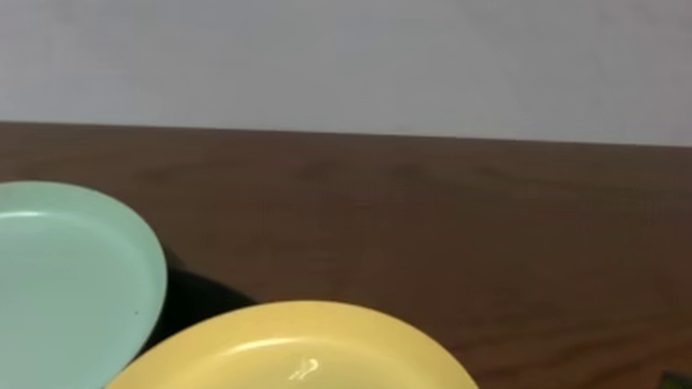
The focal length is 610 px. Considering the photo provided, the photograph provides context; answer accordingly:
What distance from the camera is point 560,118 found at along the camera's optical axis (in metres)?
0.639

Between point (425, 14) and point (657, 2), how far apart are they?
0.223 metres

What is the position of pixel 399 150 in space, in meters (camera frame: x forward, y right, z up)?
(0.601, 0.052, 0.043)

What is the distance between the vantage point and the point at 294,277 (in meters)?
0.407

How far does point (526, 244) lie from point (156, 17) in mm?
379

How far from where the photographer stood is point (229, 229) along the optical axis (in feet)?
1.488

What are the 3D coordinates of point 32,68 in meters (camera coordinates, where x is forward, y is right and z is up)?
(0.564, -0.295, 0.119)

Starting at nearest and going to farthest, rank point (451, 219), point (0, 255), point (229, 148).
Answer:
point (0, 255), point (451, 219), point (229, 148)

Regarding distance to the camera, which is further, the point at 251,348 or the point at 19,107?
the point at 19,107

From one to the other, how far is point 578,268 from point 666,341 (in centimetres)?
8.1

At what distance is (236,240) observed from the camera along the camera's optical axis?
1.448 ft

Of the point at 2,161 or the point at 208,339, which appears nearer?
the point at 208,339

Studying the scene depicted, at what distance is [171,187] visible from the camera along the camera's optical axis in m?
0.503

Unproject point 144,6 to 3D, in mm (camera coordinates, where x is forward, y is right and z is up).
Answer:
(545, -181, 169)

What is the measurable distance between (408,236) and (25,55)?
39.2 centimetres

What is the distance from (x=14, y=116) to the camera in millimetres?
587

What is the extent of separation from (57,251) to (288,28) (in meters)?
0.308

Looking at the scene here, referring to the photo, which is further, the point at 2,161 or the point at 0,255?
the point at 2,161

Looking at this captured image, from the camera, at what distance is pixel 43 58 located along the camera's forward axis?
0.560 m

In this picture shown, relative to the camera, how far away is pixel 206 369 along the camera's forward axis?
297mm

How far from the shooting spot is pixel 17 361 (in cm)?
30.1

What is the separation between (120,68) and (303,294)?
31.8 centimetres

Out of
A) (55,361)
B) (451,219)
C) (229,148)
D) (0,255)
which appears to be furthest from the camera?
(229,148)
